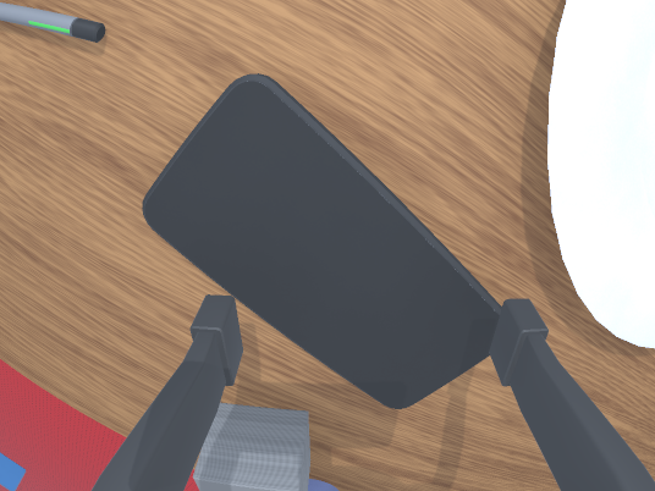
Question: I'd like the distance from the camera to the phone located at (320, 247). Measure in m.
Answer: 0.143 metres

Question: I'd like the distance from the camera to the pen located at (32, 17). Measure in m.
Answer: 0.107 metres

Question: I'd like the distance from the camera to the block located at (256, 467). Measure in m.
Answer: 0.164 metres

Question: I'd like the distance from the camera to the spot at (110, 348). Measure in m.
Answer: 0.188 metres

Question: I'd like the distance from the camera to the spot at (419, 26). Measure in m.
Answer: 0.113 metres

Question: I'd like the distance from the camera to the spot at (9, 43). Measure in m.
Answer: 0.118 metres

